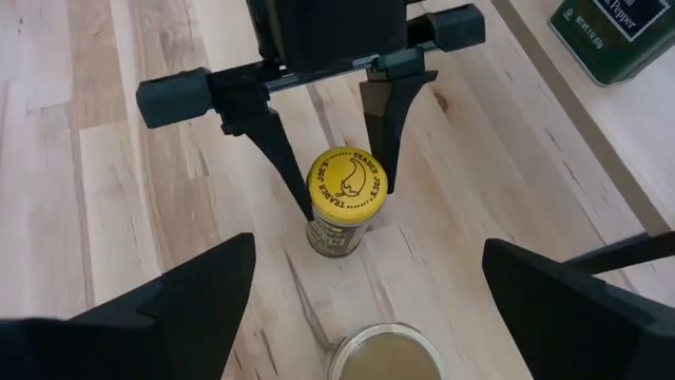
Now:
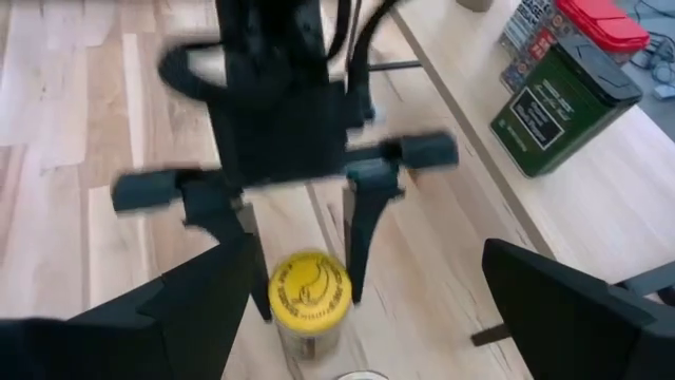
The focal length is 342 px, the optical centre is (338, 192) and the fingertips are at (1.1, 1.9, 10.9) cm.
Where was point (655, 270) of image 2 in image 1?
out of view
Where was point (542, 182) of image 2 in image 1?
[620, 91]
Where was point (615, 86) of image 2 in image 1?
out of view
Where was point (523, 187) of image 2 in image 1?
[595, 98]
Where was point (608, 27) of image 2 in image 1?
out of view
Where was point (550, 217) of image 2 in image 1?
[629, 136]
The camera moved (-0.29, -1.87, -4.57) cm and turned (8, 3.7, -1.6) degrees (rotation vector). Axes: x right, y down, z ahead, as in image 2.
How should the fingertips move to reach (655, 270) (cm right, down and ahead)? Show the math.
Same point in image 1: out of view, so can't triangulate
Depth ≈ 19.9 cm
Right of the camera ≈ 18.7 cm
Down from the camera ≈ 4.6 cm
Offset = (right, down, depth) − fingertips = (18.7, 4.6, 19.9) − (1.1, 1.9, 10.9) = (17.6, 2.7, 9.0) cm
Between the fingers? no
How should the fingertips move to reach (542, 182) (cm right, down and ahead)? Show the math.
Same point in image 1: (620, 91)
Lens distortion: small
Without the rotation = (620, 91) rotated by (-8, -3.7, 1.6) degrees = (579, 152)
Shift in x = 579 − 542 = 37 px
Pixels from centre = 579 − 338 = 241 px
Depth = (focal length × move right − pixels from centre × move ahead) ÷ shift = (342 × (-0.29) − 241 × (-4.57)) ÷ 37 = (-99.18 − (-1101.37)) ÷ 37 = 1002.19 ÷ 37 = 27.1 cm
Right of the camera ≈ 16.4 cm
Down from the camera ≈ -0.9 cm
Offset = (right, down, depth) − fingertips = (16.4, -0.9, 27.1) − (1.1, 1.9, 10.9) = (15.3, -2.8, 16.2) cm
Between the fingers? no
